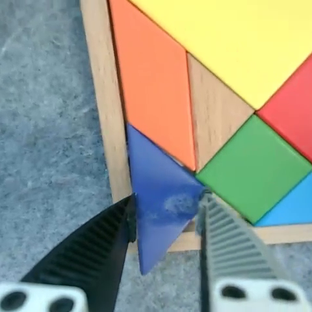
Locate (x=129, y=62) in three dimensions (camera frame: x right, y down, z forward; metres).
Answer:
(-0.010, -0.037, 0.116)

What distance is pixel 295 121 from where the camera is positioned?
0.119 m

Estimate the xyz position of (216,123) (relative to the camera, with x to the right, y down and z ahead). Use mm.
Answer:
(25, -14, 124)

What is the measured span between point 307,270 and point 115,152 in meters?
0.112

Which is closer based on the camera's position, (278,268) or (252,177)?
(278,268)

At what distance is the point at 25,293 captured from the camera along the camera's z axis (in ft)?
0.239

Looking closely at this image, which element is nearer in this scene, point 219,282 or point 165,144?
point 219,282

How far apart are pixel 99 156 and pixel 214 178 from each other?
0.052 m

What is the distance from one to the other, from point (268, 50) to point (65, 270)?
104 millimetres

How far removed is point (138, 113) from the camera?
122mm

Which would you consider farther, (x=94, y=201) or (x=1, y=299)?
(x=94, y=201)

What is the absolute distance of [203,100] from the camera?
0.397ft

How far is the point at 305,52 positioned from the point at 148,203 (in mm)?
86

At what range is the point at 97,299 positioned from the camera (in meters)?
0.081

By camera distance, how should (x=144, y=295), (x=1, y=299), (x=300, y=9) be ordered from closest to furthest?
(x=1, y=299)
(x=300, y=9)
(x=144, y=295)

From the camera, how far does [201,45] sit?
11.3cm

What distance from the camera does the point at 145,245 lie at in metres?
0.134

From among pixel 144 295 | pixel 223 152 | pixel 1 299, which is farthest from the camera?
pixel 144 295

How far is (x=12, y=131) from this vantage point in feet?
0.422

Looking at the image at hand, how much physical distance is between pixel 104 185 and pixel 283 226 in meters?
0.085

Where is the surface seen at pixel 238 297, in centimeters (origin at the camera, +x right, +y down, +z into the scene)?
(2.1, 3.6, 7.5)

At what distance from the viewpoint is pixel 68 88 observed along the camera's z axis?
0.401ft

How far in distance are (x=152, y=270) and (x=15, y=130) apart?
0.311ft
